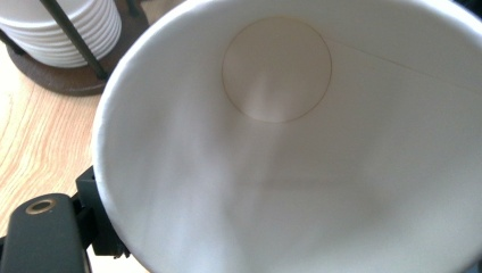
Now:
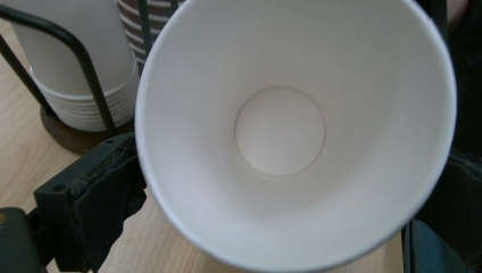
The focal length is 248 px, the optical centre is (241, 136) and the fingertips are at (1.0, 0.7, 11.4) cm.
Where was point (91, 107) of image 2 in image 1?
[59, 36]
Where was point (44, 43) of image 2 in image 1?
out of view
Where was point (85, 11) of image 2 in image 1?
out of view
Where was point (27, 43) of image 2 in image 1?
out of view
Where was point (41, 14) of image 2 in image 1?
out of view
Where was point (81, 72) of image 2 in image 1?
out of view
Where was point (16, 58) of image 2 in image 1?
out of view
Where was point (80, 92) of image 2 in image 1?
[39, 17]
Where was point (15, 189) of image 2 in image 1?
[11, 138]
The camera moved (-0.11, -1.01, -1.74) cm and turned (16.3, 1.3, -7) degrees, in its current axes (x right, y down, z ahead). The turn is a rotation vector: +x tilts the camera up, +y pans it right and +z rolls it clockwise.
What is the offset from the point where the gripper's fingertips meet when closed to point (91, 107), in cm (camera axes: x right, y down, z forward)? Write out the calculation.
Match in image 1: (59, 36)
Lens distortion: small
With the camera's turn undone = (59, 36) rotated by (-16.3, -1.3, 7) degrees = (74, 91)
Shift in x = 74 − 91 = -17 px
Pixels from centre = 74 − 241 = -167 px
Depth = (focal length × move right − pixels from centre × move ahead) / shift = (248 × (-0.11) − (-167) × (-1.74)) / (-17) = (-27.28 − 290.58) / (-17) = -317.86 / (-17) = 18.7 cm
Right of the camera = (x − centre x) × depth / focal length = (91 − 241) × 18.7 / 248 = -11.3 cm
Down from the camera = (y − centre y) × depth / focal length = (107 − 136) × 18.7 / 248 = -2.2 cm
From the fingertips = (right, down, depth) − fingertips = (-11.3, -2.2, 18.7) − (1.0, 0.7, 11.4) = (-12.3, -2.9, 7.3) cm
Between the fingers? no
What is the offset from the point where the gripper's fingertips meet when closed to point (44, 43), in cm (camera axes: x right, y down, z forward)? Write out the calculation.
Match in image 1: out of view, so can't triangulate
Depth ≈ 14.9 cm
Right of the camera = (x − centre x) × depth / focal length = (44 − 241) × 14.9 / 248 = -11.8 cm
Down from the camera = (y − centre y) × depth / focal length = (43 − 136) × 14.9 / 248 = -5.6 cm
From the fingertips = (right, down, depth) − fingertips = (-11.8, -5.6, 14.9) − (1.0, 0.7, 11.4) = (-12.8, -6.3, 3.5) cm
Between the fingers? no
